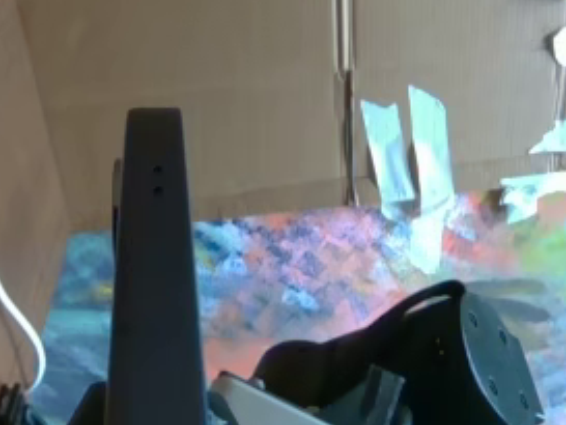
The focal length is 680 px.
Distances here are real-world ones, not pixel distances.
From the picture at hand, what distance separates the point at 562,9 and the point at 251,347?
0.718 metres

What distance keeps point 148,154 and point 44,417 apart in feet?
2.171

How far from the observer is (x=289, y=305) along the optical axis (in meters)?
1.187

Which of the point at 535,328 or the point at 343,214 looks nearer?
the point at 343,214

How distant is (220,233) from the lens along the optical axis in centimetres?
108.9

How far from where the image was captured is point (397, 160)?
1072 millimetres

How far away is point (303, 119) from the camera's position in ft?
3.315

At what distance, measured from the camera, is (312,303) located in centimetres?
119.2

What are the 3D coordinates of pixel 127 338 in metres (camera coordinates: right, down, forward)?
(-0.018, 0.015, 0.079)

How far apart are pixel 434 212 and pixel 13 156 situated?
0.668 meters

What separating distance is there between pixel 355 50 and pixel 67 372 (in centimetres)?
71.0

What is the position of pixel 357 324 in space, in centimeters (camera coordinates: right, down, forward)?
(12.5, 19.5, 122.9)

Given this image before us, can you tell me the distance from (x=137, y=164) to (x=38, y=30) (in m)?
0.872

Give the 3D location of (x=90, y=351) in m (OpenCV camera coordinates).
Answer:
(-0.334, 0.242, 1.142)

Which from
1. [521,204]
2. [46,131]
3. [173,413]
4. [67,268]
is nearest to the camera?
[173,413]

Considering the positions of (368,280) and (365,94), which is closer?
(365,94)

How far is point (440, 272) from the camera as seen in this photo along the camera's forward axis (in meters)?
1.197

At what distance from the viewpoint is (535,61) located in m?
1.022

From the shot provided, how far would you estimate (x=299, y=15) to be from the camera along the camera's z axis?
36.69 inches

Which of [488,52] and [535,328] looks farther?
[535,328]

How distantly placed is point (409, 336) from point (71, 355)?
0.961 m

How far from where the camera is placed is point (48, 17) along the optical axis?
874mm

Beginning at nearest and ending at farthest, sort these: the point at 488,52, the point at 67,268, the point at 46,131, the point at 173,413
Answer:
1. the point at 173,413
2. the point at 46,131
3. the point at 488,52
4. the point at 67,268
